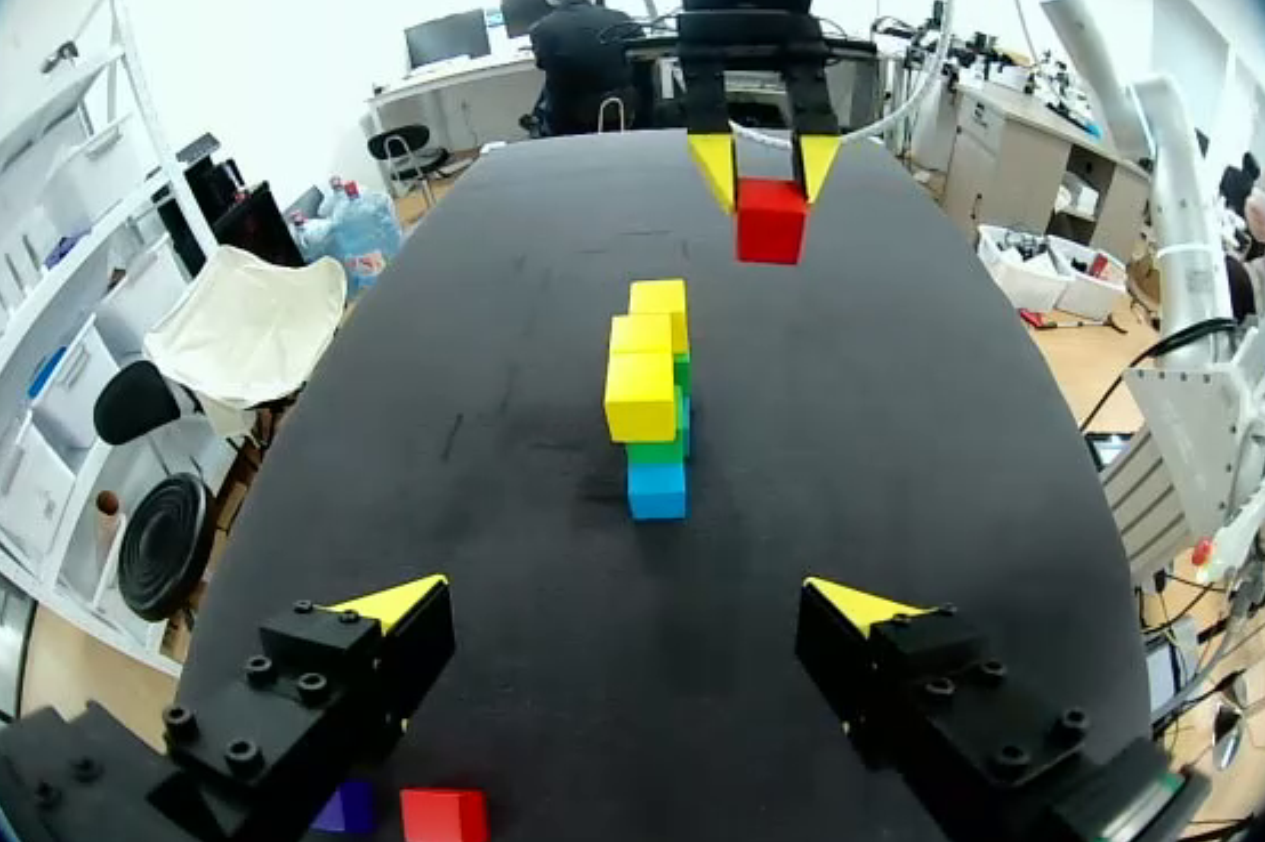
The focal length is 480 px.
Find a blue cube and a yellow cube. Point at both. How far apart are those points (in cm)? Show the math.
Blue cube: at (654, 484), depth ≈ 25.1 cm
Yellow cube: at (638, 377), depth ≈ 22.1 cm
Difference across the image ≈ 5.5 cm
Depth difference = 25.1 − 22.1 = 3.0 cm
Total distance = √(difference across the image² + depth difference²) = √(5.5² + 3.0²) = 6.3 cm
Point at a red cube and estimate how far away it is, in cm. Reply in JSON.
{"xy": [770, 206], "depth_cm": 19.1}
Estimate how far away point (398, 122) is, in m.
2.472
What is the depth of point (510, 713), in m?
0.205
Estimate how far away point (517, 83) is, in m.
2.577
